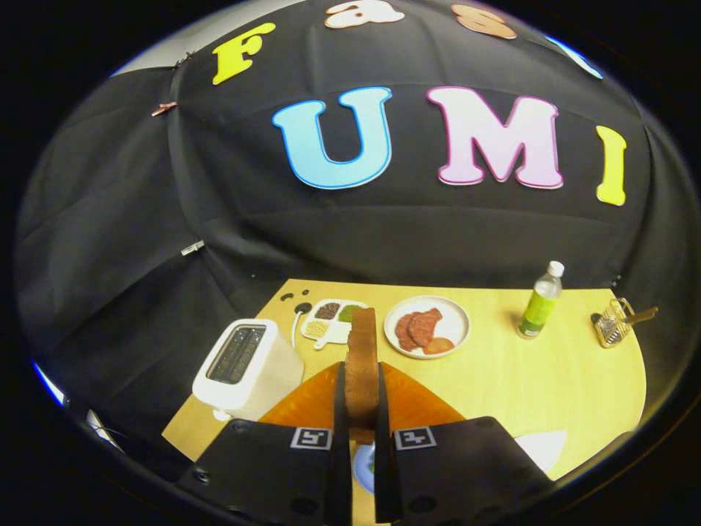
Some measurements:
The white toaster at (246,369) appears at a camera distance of 0.311 metres.
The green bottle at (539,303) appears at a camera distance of 0.362 metres.
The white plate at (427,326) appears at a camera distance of 0.507 metres.
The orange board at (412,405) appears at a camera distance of 0.087 metres.
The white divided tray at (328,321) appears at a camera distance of 0.607 metres.
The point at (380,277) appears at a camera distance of 0.770 metres.
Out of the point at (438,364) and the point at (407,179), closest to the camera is the point at (438,364).
